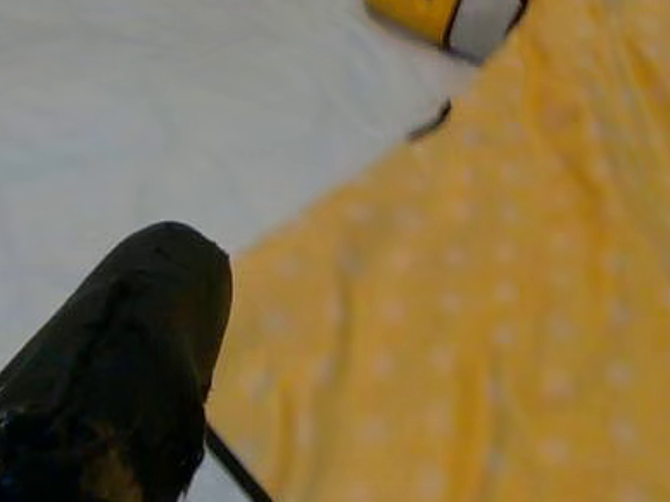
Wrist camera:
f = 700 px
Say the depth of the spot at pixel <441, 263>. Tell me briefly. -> Roughly 29.4 cm from the viewpoint.
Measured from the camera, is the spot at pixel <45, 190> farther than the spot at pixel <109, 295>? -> Yes.
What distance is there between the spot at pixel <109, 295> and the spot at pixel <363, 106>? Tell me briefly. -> Somewhere around 35.5 cm.
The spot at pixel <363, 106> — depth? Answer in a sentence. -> Its depth is about 41.9 cm.
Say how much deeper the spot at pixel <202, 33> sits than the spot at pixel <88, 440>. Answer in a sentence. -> Depth difference is 41.3 cm.
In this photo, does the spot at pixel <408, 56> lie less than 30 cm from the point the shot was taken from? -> No.
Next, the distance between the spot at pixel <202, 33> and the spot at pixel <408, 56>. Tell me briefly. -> Close to 14.1 cm.
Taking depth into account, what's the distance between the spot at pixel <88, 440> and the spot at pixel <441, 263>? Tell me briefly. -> Somewhere around 23.9 cm.
